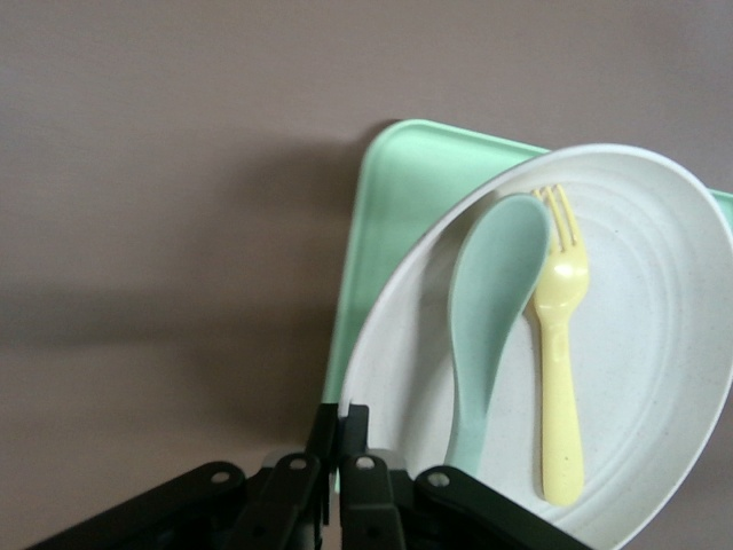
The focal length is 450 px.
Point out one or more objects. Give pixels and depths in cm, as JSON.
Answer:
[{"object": "plate", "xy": [653, 344], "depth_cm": 21.2}]

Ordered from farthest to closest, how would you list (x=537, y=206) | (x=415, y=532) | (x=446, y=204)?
(x=446, y=204) → (x=537, y=206) → (x=415, y=532)

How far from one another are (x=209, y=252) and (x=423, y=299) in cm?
13.9

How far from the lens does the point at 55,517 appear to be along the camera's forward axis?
26.5 cm

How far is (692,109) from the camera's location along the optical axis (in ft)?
1.125

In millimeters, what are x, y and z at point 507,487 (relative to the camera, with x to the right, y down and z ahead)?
(66, 100, 212)

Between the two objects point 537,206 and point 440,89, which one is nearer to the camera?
point 537,206

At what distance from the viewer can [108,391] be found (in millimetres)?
255

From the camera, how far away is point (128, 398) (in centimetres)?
26.0

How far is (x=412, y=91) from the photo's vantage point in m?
0.266

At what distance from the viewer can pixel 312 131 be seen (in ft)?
0.832

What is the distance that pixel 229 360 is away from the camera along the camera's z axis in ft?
0.898

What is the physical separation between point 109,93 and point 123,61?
0.055 feet

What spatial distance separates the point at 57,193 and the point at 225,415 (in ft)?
0.518

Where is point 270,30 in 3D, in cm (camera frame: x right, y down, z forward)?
(-5.2, -13.1, 23.2)

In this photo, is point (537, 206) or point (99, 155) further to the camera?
point (99, 155)

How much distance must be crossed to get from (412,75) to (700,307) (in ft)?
0.639

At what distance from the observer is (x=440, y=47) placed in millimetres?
265
